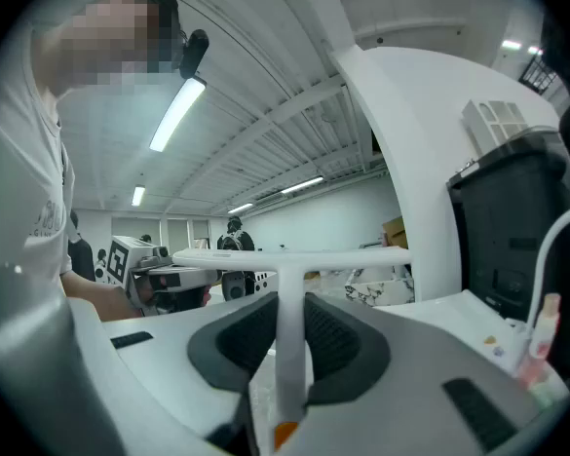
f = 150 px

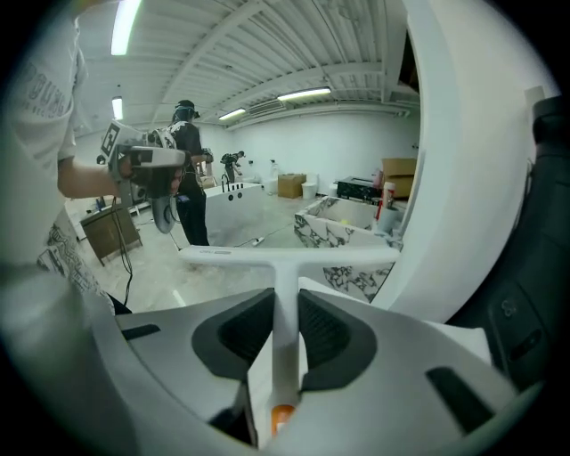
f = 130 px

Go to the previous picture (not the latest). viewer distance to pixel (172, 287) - 0.17 m
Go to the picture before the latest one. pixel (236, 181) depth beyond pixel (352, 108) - 2.06 m
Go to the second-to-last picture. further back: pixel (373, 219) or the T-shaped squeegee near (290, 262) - pixel (373, 219)
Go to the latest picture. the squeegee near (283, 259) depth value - 0.11 m
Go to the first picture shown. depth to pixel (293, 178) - 3.42 m
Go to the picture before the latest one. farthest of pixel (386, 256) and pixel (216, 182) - pixel (216, 182)
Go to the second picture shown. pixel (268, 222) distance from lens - 2.42 m
